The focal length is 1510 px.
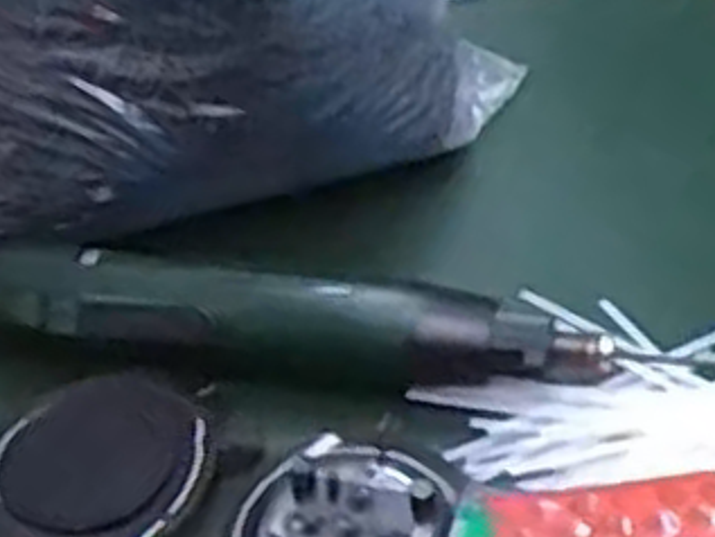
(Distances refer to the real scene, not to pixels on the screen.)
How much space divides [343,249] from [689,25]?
0.732ft

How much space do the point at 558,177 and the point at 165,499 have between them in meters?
0.290

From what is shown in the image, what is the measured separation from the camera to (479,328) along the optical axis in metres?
0.556

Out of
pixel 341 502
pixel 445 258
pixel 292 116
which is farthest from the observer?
pixel 445 258

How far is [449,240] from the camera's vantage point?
0.712 metres

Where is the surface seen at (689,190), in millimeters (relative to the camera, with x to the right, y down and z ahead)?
(166, -39, 768)

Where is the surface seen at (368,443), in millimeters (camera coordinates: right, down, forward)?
(4, 64, 555)

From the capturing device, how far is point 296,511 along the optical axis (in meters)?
0.530

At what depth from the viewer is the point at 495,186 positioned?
2.343 ft

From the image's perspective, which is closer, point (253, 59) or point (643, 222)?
point (253, 59)

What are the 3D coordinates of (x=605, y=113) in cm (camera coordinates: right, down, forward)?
(11.9, -7.4, 73.6)

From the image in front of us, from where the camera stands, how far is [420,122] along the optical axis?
0.668 m

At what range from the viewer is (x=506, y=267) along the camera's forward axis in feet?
2.413

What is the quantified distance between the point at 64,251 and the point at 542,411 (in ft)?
0.640

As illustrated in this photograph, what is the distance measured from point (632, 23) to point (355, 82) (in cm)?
19.4

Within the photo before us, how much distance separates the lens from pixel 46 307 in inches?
22.55

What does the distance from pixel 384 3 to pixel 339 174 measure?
0.256 feet

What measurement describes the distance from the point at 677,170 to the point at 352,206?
18.6 centimetres

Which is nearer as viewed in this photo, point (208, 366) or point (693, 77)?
point (208, 366)

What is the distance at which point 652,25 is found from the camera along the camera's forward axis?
762mm

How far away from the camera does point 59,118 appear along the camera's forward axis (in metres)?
0.583

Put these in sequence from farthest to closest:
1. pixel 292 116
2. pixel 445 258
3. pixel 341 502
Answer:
pixel 445 258 > pixel 292 116 > pixel 341 502
